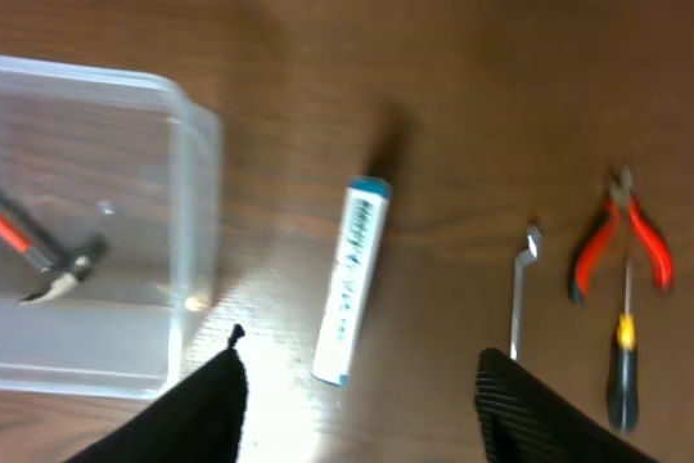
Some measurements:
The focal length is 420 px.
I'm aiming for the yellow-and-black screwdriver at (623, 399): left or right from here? right
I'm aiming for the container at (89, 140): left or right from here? left
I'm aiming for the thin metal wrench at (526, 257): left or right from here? right
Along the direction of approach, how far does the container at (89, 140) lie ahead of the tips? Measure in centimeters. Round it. about 24 centimeters
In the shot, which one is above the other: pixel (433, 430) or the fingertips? the fingertips
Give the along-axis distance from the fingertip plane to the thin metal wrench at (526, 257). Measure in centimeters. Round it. about 22 centimeters
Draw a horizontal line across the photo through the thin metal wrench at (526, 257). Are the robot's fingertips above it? no
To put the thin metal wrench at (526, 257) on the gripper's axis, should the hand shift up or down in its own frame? down
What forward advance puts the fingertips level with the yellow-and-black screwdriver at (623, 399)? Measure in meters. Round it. about 0.18 meters
